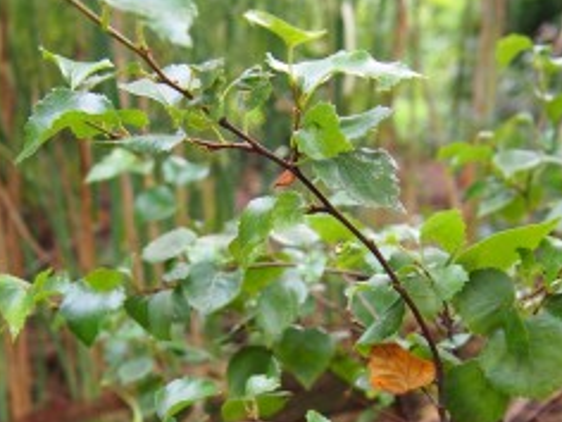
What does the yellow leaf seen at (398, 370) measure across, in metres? 0.031 metres
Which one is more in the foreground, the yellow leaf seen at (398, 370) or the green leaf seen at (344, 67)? The green leaf
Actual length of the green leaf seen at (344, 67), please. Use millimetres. 61 millimetres
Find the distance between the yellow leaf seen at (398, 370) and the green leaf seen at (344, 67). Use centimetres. 16.9 centimetres
